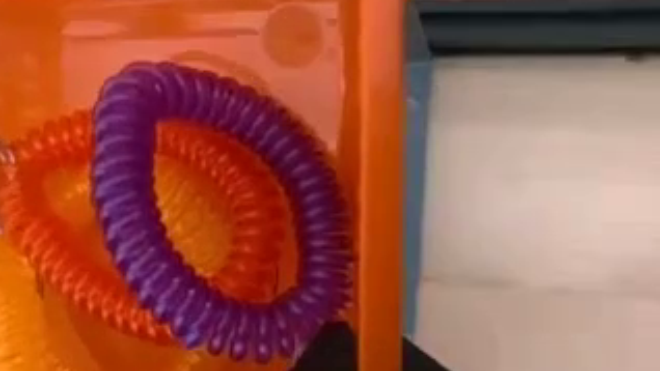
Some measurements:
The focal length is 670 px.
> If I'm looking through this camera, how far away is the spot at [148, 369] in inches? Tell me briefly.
From where the picture was taken, the spot at [148, 369] is about 6.5 in away.
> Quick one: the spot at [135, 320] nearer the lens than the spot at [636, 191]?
yes
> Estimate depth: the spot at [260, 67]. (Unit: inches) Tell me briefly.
In this image, the depth of the spot at [260, 67] is roughly 6.5 in.
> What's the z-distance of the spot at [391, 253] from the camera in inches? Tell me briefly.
The distance from the camera to the spot at [391, 253] is 3.1 in.
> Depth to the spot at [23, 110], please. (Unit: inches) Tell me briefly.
The depth of the spot at [23, 110] is 7.0 in.
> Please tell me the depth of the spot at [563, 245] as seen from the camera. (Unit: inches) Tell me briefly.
The spot at [563, 245] has a depth from the camera of 11.3 in.
